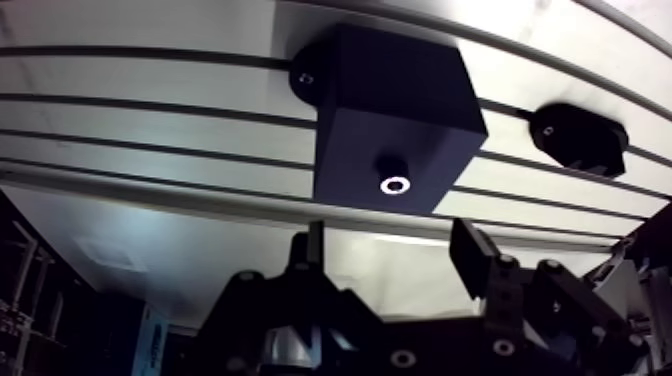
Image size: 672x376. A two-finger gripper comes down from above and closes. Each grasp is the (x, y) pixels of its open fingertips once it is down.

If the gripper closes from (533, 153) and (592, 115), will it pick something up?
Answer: No

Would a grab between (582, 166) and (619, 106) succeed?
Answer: Yes

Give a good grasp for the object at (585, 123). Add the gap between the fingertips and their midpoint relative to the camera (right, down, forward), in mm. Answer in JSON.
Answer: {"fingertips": [[545, 158], [580, 108]], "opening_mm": 58, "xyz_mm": [180, -43, 244]}

